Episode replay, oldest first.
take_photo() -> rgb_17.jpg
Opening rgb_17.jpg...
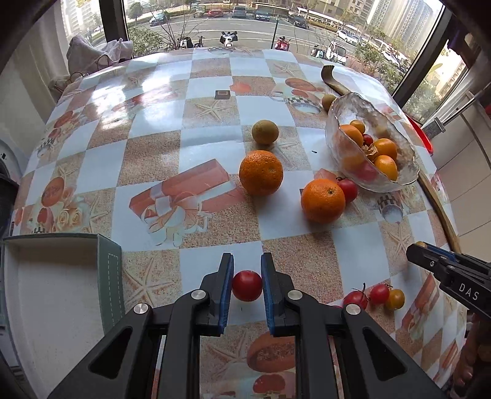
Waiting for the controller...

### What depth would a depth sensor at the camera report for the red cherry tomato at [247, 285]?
Looks like 3.8 inches.

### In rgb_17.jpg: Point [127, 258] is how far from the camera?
Approximately 5.2 inches.

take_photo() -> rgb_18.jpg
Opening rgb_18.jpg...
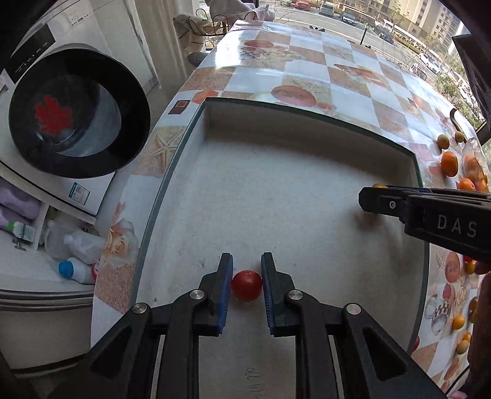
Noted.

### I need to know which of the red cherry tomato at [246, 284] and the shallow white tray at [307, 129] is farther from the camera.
The shallow white tray is more distant.

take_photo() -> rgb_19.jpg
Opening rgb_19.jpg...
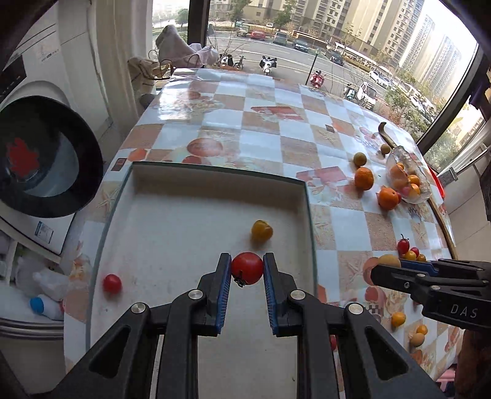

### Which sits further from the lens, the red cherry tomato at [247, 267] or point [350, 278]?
It's point [350, 278].

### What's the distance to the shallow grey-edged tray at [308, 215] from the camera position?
Close to 7.6 inches.

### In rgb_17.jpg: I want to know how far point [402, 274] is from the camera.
I'd estimate 5.9 inches.

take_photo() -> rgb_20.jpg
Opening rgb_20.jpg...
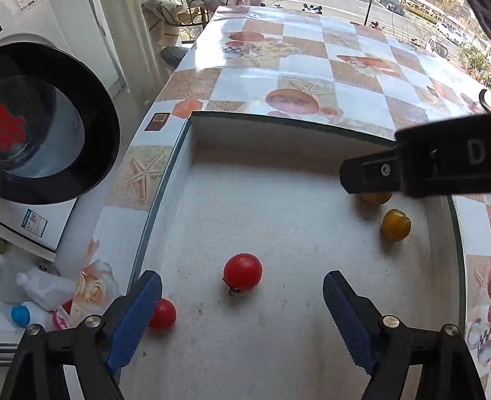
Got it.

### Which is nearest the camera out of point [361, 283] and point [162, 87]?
Point [361, 283], I think.

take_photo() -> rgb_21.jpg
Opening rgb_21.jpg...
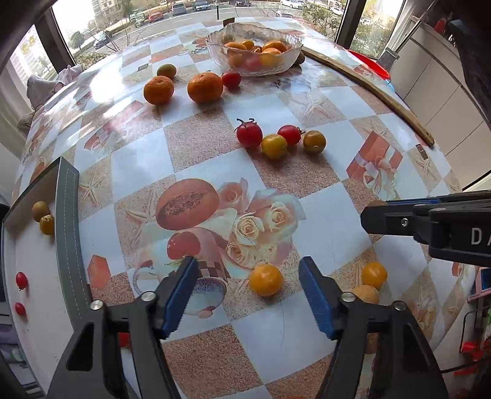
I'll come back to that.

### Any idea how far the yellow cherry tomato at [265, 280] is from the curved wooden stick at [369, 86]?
Best guess: 12.3 inches.

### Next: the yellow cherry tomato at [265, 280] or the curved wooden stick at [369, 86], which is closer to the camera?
That would be the yellow cherry tomato.

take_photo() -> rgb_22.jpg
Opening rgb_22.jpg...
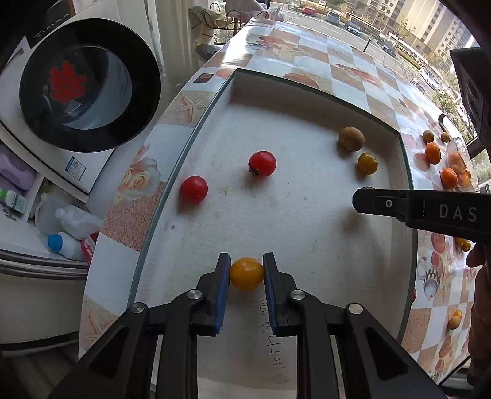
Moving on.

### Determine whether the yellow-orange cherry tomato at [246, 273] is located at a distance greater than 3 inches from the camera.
yep

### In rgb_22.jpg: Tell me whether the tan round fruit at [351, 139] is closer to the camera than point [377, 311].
nope

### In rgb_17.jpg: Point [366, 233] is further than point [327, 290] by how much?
0.9 inches farther.

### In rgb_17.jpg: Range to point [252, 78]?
About 9.5 inches from the camera.

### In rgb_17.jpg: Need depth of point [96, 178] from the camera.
Maybe 6.1 inches.

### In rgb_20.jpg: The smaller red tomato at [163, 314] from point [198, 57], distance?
11.6 inches

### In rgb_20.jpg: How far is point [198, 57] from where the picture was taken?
About 10.5 inches.

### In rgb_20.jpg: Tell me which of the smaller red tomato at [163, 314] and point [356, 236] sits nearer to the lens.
the smaller red tomato at [163, 314]

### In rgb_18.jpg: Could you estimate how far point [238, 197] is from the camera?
5.8 inches, roughly.

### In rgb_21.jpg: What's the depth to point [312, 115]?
Approximately 7.1 inches.

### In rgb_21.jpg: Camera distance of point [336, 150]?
Approximately 6.5 inches.

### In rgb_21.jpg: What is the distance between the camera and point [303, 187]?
The camera is 6.0 inches from point [303, 187].

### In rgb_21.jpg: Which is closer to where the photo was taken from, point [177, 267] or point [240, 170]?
Going with point [177, 267].

